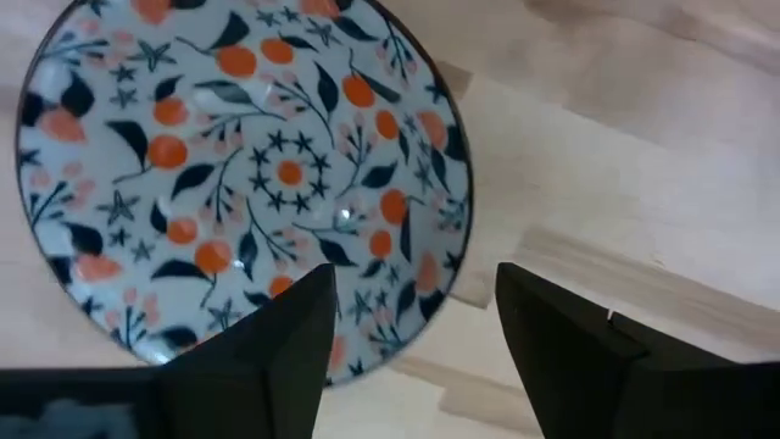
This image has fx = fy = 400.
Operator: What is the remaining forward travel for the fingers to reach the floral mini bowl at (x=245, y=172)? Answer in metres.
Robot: Approx. 0.049m.
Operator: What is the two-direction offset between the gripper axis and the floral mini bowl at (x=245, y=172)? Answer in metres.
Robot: 0.064m left and 0.020m up should do it.
